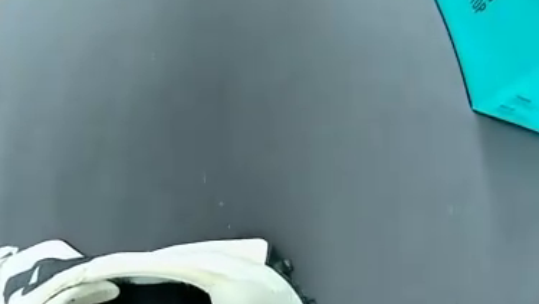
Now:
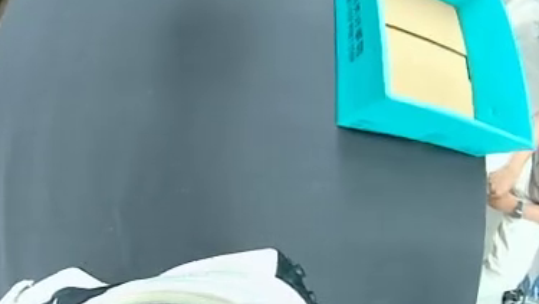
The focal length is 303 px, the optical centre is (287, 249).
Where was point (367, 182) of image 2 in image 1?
[522, 201]
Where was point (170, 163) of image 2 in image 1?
[192, 174]
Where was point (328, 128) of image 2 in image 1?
[463, 114]
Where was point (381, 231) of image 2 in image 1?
out of view
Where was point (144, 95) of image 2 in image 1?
[146, 62]
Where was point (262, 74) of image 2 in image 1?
[347, 26]
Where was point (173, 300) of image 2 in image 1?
moved
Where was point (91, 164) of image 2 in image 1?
[54, 185]
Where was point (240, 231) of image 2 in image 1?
out of view
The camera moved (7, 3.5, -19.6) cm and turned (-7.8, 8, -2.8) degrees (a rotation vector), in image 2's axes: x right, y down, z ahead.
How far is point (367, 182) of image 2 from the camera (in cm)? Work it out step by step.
Same point in image 1: (522, 201)
Lens distortion: too large to triangulate
Depth by eye ≈ 43.2 cm
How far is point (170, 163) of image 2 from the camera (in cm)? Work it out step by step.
Same point in image 1: (192, 174)
Lens distortion: too large to triangulate
Depth by eye ≈ 36.7 cm
